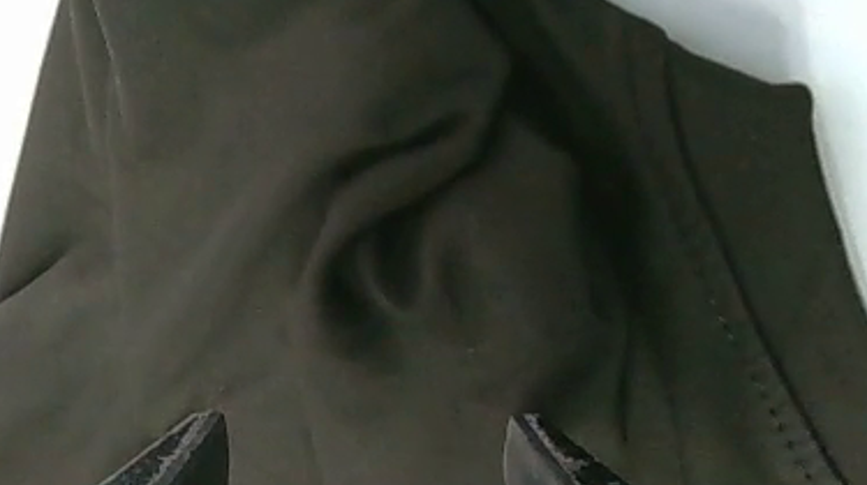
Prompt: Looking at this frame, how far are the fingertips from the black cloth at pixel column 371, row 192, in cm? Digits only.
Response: 4.3

